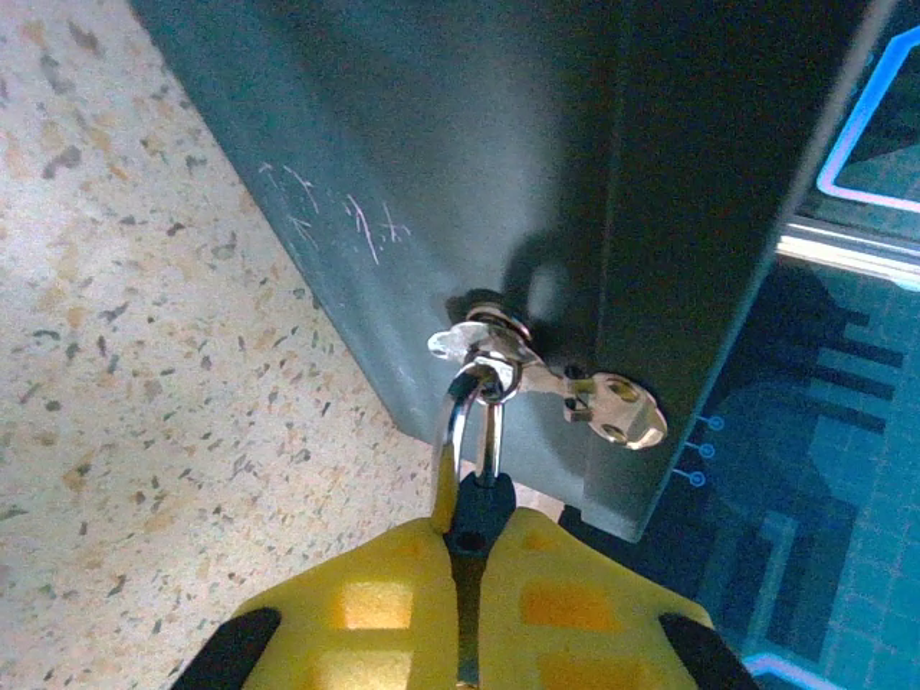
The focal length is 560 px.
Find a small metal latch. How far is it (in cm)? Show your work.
Position in the image: (621, 410)
Edge pixels: (450, 330), (655, 443)
Apparent span = sqrt((655 - 450)^2 + (443 - 330)^2) = 234 px
Actual span: about 3.6 cm
Distance = focal length * actual span / apparent span = 560 * 3.6 / 234 = 8.6 cm
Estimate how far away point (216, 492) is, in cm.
10.6
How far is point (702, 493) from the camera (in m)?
0.669
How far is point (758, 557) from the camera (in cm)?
63.1
